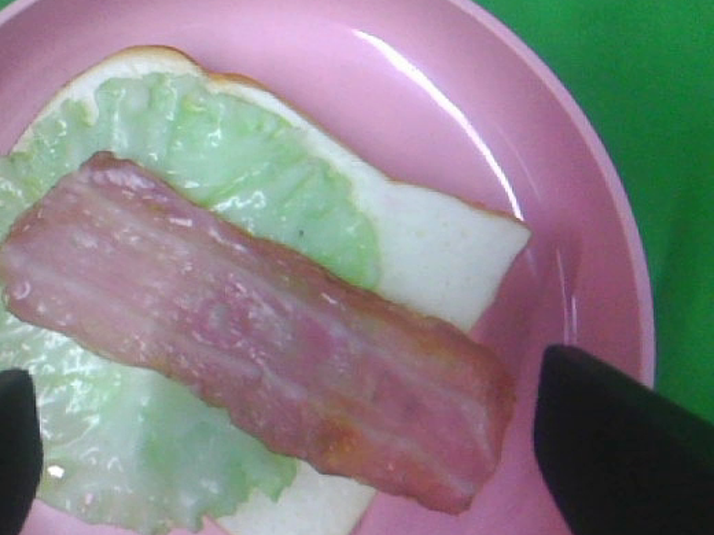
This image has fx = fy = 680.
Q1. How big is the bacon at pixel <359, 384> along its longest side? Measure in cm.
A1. Approx. 13.8 cm.

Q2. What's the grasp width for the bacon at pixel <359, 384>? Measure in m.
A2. Approx. 0.043 m.

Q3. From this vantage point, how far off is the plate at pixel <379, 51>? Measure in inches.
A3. Approx. 7.9 in.

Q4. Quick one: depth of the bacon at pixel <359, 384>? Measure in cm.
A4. Approx. 16.9 cm.

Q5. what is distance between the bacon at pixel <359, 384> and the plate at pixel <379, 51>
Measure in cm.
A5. Approx. 9.7 cm.

